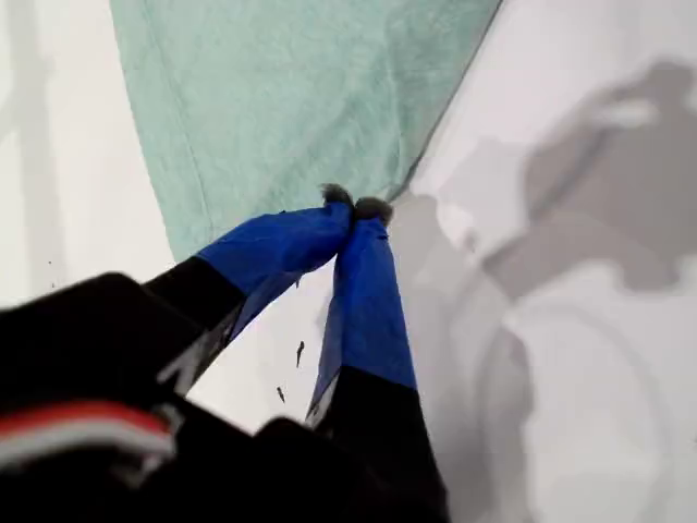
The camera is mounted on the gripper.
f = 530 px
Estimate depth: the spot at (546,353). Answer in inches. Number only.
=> 6.6
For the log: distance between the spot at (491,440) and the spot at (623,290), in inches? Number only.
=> 2.5
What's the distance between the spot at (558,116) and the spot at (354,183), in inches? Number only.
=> 3.1
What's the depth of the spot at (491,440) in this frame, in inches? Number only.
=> 7.0
